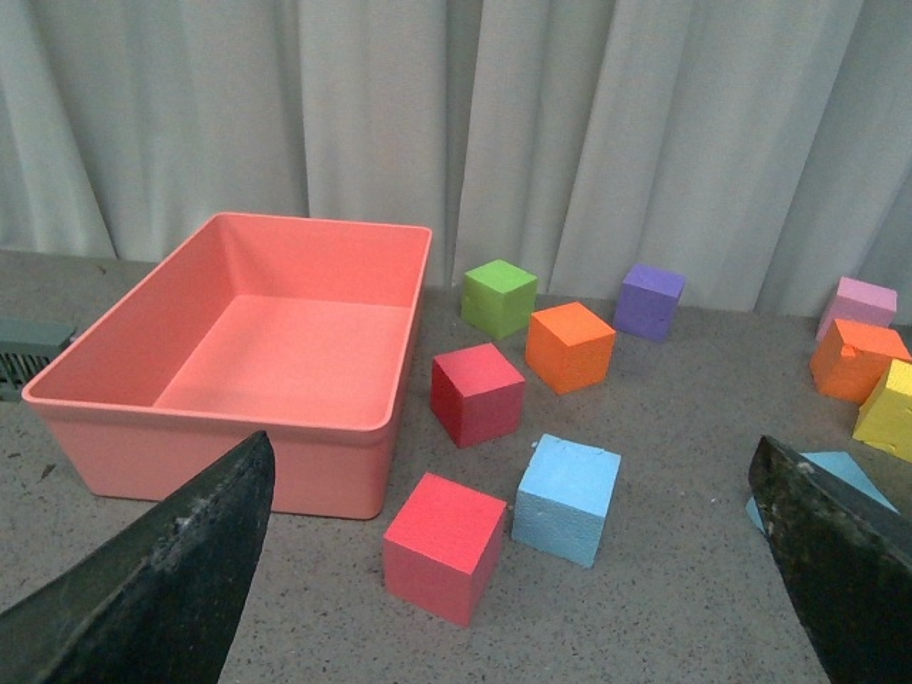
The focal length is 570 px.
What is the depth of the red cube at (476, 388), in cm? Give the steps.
Actual size ≈ 8.3 cm
Edges: (467, 348), (488, 439)
Size in the image = √((488 - 467)² + (439 - 348)²) = 93 px
Depth = focal length × actual size / size in the image = 570 × 8.3 / 93 = 50.9 cm
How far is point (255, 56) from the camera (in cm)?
61.9
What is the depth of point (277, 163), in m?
0.685
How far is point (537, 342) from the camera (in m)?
0.572
